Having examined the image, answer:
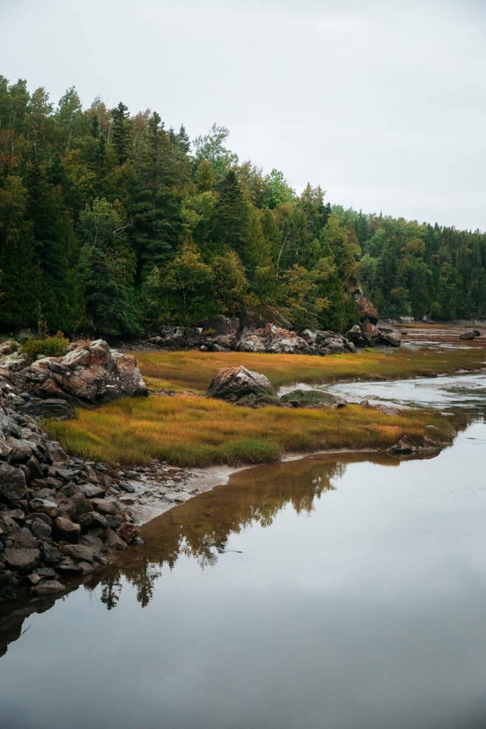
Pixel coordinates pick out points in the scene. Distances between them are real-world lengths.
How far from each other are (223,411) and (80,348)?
6868 millimetres

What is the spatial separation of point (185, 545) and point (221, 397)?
17.8 m

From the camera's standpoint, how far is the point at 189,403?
27.7m

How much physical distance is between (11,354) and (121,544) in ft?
59.4

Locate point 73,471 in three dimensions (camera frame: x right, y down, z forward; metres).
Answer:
(-4.13, 2.60, 14.25)

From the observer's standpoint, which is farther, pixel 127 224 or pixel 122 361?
pixel 127 224

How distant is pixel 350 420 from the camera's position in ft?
86.9

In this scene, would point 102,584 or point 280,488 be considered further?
point 280,488

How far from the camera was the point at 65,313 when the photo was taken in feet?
182

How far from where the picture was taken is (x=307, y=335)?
262ft

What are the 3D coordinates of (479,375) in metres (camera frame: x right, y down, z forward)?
(20.83, 0.94, 51.53)

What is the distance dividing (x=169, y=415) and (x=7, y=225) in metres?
36.7

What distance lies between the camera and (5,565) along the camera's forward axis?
10305 mm

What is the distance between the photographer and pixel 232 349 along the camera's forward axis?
68.2m

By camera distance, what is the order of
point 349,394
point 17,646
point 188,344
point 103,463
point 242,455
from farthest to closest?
point 188,344 → point 349,394 → point 242,455 → point 103,463 → point 17,646

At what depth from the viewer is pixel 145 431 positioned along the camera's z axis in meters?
20.7

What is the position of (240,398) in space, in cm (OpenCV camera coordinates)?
(-11, 174, 2975)

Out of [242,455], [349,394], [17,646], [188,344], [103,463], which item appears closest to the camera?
[17,646]

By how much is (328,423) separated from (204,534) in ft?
43.3

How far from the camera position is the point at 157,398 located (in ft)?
90.7

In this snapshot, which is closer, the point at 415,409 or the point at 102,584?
the point at 102,584

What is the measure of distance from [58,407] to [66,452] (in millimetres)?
4701

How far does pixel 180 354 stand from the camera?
5459 cm
